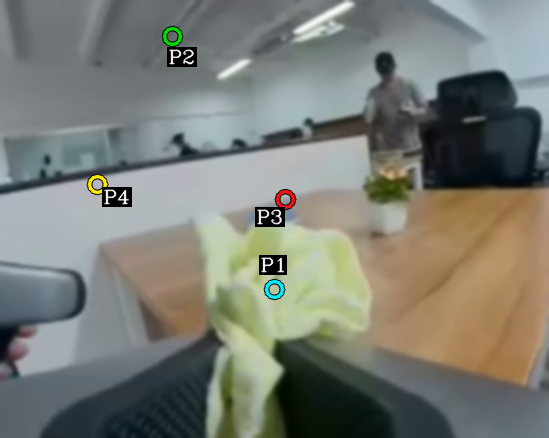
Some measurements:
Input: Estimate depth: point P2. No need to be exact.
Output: 16 feet.
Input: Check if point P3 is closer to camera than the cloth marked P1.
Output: No.
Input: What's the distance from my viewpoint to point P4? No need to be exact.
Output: 3 feet.
